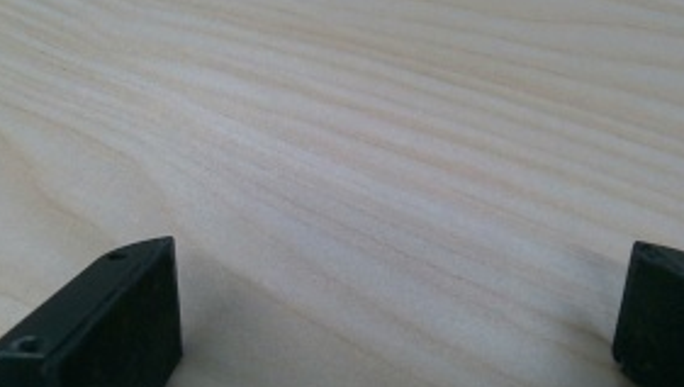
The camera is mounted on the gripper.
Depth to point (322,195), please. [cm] approx. 11.7 cm
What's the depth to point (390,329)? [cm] approx. 10.0 cm
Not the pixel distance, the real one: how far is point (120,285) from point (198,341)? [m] approx. 0.032 m
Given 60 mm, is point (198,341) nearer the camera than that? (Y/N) N
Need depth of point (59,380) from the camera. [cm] approx. 5.7 cm
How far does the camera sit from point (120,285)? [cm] approx. 7.1 cm
